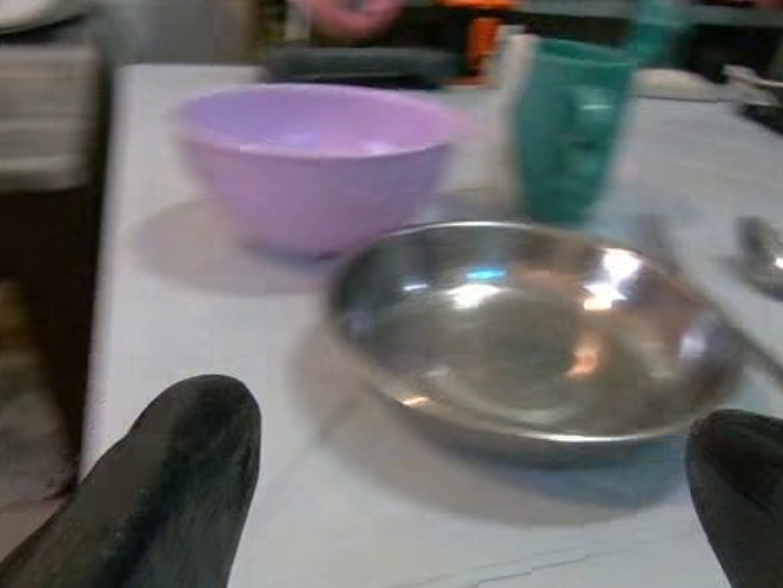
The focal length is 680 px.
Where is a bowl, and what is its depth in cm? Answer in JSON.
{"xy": [530, 343], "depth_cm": 28.7}
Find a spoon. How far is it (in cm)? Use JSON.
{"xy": [780, 265], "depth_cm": 35.9}
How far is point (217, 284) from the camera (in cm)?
31.6
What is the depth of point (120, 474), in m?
0.069
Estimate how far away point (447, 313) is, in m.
0.298
